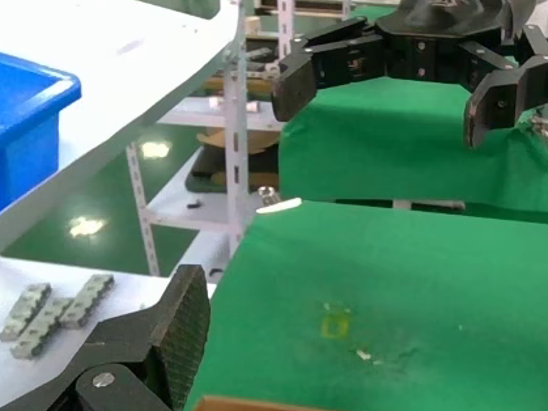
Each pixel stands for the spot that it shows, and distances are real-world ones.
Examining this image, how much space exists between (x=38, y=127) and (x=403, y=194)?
3.776ft

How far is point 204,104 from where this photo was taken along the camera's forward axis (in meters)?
1.64

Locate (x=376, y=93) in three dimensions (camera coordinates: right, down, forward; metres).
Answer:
(0.256, -0.276, 1.412)

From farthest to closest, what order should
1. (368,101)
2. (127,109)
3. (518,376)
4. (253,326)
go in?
1. (368,101)
2. (253,326)
3. (518,376)
4. (127,109)

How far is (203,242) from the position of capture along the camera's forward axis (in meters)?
2.10

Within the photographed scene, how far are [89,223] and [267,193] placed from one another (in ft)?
5.38

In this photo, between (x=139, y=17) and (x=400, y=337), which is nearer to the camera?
(x=400, y=337)

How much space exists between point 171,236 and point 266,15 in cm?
100.6

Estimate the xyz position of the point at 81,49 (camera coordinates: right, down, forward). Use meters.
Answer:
(-0.213, -0.175, 0.686)

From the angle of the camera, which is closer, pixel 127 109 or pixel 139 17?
pixel 127 109

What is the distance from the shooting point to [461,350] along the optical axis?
62.6 centimetres

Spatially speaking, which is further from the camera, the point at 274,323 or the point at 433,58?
the point at 274,323

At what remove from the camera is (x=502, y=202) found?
1.36 meters

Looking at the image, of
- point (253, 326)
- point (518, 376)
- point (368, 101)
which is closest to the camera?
point (518, 376)

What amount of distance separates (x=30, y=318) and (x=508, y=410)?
26.30 inches

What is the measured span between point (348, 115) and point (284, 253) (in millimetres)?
628

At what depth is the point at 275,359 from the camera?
24.65 inches

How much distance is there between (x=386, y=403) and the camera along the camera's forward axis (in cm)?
56.6

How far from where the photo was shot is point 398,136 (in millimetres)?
1343

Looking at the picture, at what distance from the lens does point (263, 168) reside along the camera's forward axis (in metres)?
1.78

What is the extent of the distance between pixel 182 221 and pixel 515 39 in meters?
1.46

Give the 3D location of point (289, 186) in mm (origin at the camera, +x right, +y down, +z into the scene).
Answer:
(45, -47, 1474)

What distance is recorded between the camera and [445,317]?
674mm
